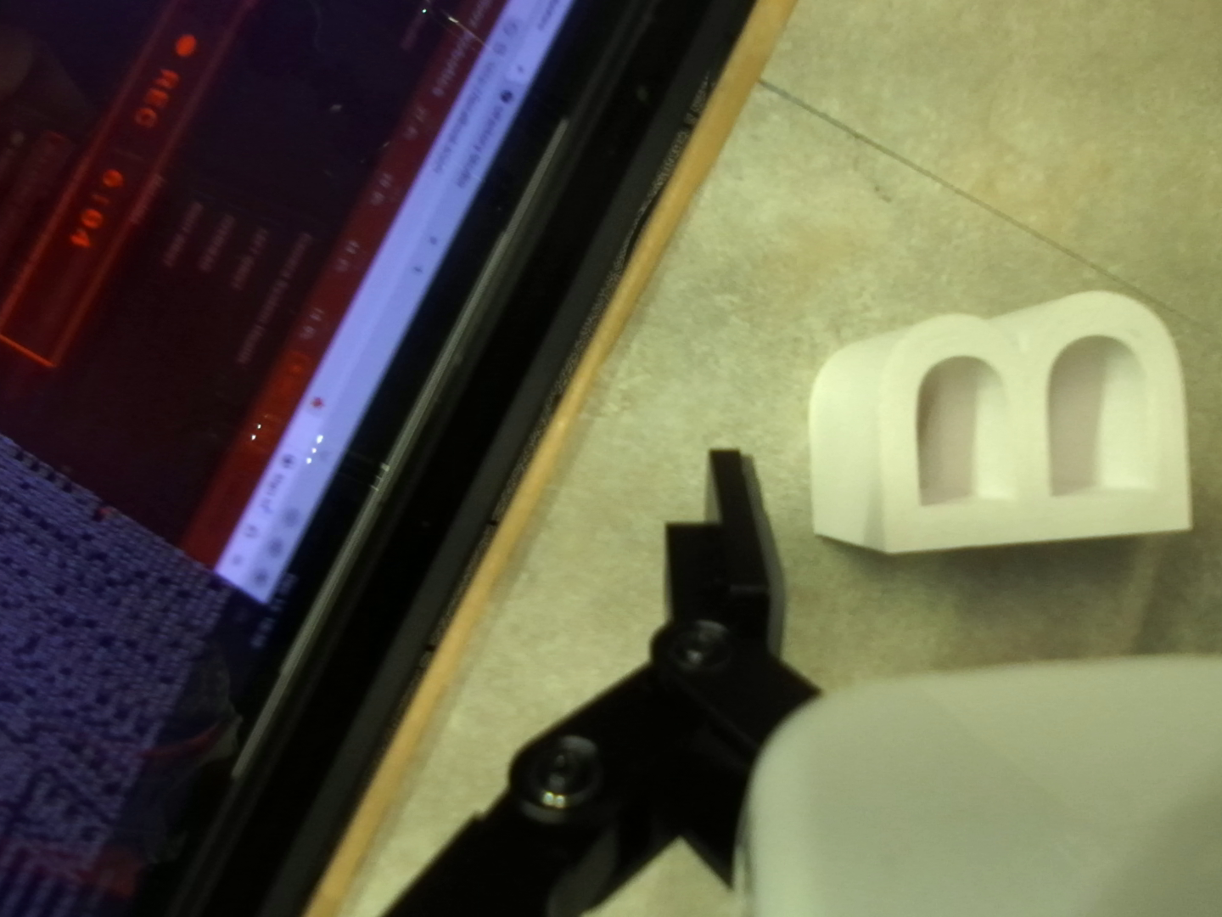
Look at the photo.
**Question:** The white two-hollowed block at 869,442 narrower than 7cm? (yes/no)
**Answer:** Yes

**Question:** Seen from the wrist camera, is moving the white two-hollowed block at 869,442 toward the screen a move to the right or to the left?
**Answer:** left

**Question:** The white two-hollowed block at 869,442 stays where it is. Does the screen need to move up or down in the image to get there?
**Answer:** down

